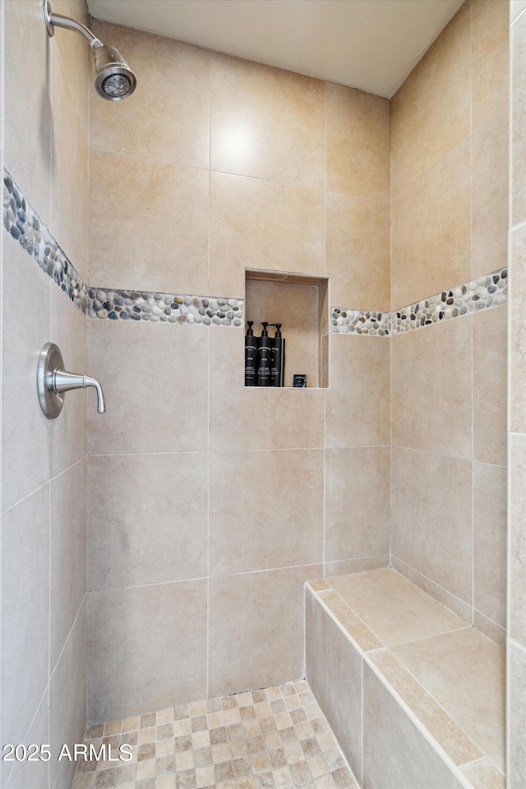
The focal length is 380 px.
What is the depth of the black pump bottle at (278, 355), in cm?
154.3
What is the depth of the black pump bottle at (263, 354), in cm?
151.4
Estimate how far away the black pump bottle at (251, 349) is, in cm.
151.3
